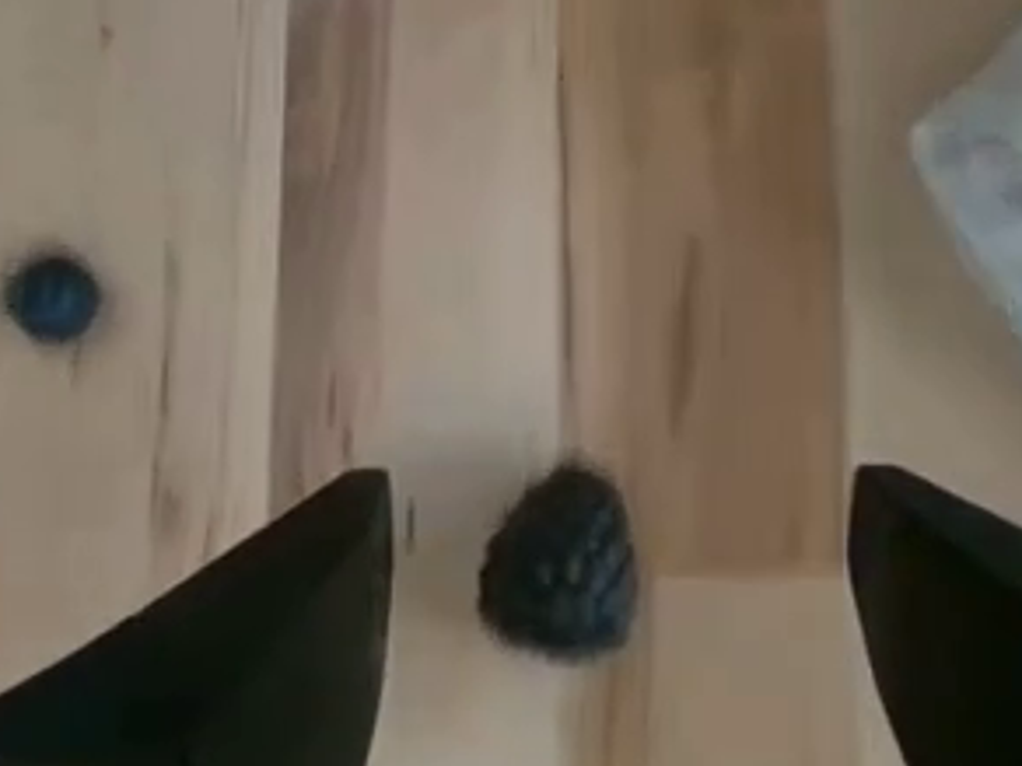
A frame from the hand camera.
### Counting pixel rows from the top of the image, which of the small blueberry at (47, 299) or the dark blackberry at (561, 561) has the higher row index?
the dark blackberry

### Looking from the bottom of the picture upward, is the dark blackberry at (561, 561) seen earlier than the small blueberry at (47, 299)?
yes

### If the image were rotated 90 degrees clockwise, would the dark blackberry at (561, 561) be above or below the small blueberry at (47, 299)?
below

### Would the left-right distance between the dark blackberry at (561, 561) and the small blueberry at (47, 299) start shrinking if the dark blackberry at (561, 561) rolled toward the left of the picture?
yes

